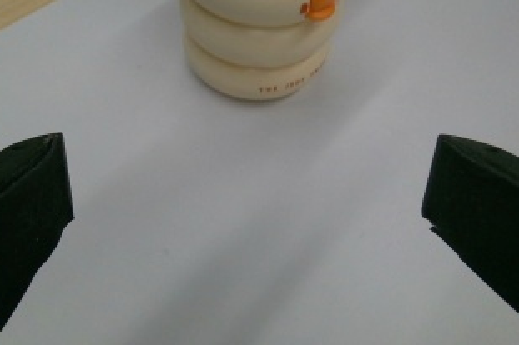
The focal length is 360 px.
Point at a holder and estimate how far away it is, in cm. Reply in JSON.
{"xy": [262, 19], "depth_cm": 18.2}
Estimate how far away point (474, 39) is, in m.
0.28
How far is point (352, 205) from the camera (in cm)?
21.4
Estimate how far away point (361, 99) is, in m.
0.25
